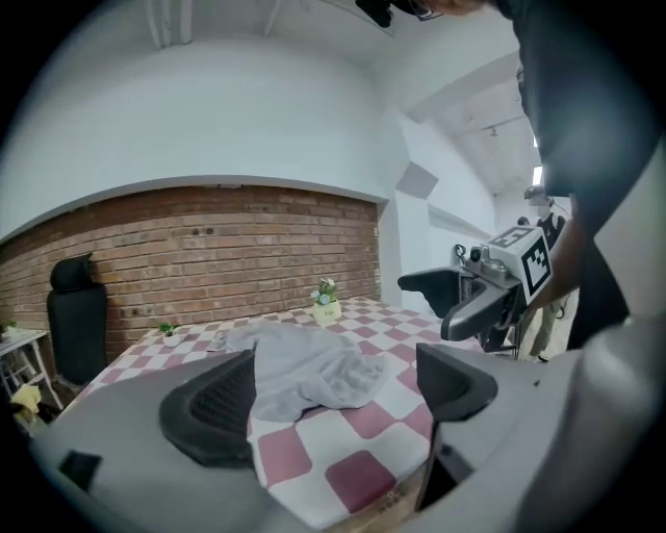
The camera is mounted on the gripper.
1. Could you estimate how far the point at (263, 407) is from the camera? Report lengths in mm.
Relative to the camera, the point at (263, 407) sits at a depth of 222 mm.
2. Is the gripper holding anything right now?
No, its jaws are open and don't appear to be gripping anything.
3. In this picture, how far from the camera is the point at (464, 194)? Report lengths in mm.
The point at (464, 194) lies at roughly 1866 mm from the camera.
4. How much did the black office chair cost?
The photo can't tell me that.
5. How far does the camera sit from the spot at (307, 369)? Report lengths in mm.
The range from the camera to the spot at (307, 369) is 346 mm.
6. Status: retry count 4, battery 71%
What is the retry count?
It is 4.
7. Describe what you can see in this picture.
A gripper's open jaws face a crumpled pale cloth on a checkered table, with small potted plants, a brick and white wall behind, a black chair on the left, and a person with another gripper on the right.
